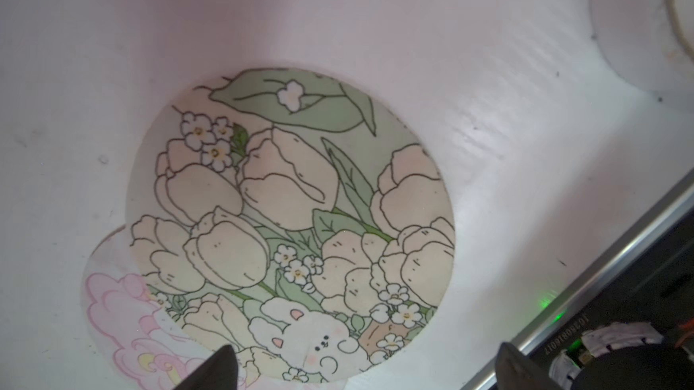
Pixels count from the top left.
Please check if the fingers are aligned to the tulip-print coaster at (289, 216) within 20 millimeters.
Nope.
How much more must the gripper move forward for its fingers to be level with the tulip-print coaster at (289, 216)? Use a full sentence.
The axial distance from the jaws to the tulip-print coaster at (289, 216) is 0.062 meters.
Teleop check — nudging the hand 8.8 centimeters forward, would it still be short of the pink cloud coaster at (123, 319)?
Nope.
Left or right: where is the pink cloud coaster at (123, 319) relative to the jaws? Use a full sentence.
The pink cloud coaster at (123, 319) lies to the gripper's left.
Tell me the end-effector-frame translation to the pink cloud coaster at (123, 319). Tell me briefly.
Go 0.169 meters left, 0.056 meters down and 0.065 meters forward.
